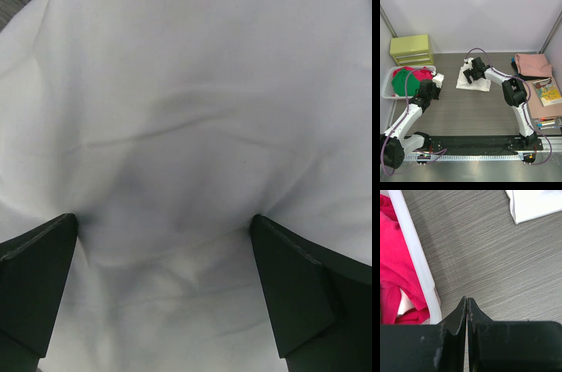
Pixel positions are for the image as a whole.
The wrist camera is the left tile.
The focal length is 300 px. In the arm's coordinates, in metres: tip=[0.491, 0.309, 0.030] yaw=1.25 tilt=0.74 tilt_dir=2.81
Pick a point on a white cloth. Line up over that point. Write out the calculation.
White cloth: at (174, 117)
Where the gripper would land: (161, 222)
Gap right in the picture ≈ 0.005 m
Gap up in the picture ≈ 0.049 m
Picture right, in the arm's axes = (cos(yaw), sin(yaw)) = (cos(1.25), sin(1.25)) = (0.315, 0.949)
Picture up, in the arm's axes = (-sin(yaw), cos(yaw)) = (-0.949, 0.315)
Move = gap right × picture right + gap up × picture up = 0.005 × (0.315, 0.949) + 0.049 × (-0.949, 0.315) = (-0.045, 0.020) m
Target = tip + move = (0.491, 0.309) + (-0.045, 0.020) = (0.446, 0.329) m
Length of the move = √((-0.045)² + 0.020²) = 0.049 m
Lined up already (within 0.02 m)? 0.049 ≥ 0.02, so no
